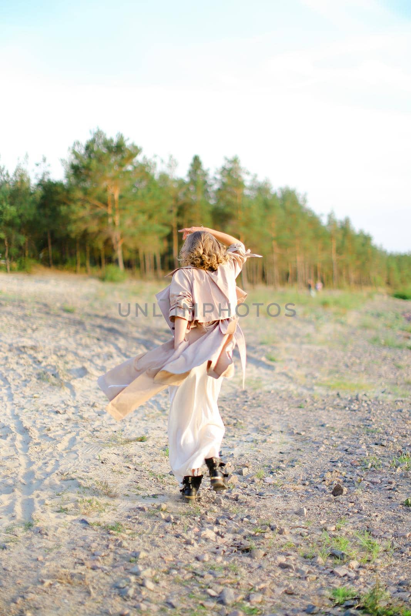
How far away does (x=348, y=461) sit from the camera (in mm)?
5406

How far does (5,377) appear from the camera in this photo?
7.43 m

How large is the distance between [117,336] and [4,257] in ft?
24.6

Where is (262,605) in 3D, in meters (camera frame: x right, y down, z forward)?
(0.31, 1.63, 2.65)

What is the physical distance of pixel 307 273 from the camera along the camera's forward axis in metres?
65.9

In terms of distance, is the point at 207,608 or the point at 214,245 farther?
the point at 214,245

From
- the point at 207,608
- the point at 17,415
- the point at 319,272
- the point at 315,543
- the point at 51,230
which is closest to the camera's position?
the point at 207,608

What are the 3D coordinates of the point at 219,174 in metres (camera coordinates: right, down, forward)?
(1.18, -11.04, 39.81)

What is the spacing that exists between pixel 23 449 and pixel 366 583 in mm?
3659

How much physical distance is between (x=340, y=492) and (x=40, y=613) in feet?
9.32

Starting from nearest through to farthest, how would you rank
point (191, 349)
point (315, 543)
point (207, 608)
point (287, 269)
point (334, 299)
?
point (207, 608) < point (315, 543) < point (191, 349) < point (334, 299) < point (287, 269)

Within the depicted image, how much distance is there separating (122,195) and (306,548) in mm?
27429

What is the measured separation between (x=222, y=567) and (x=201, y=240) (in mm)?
2481

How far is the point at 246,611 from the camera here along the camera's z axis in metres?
2.59

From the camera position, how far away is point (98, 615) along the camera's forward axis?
8.18ft

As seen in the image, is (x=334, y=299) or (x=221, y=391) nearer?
(x=221, y=391)

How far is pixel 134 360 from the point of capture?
414 cm

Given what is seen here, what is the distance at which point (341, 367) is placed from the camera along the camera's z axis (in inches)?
481

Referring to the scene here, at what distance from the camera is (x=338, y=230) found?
64375mm

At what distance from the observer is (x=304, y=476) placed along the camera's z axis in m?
4.96

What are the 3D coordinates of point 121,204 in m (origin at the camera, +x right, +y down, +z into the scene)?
(-5.02, -6.15, 28.72)

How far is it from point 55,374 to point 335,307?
80.8 feet

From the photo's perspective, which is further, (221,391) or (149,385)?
(221,391)
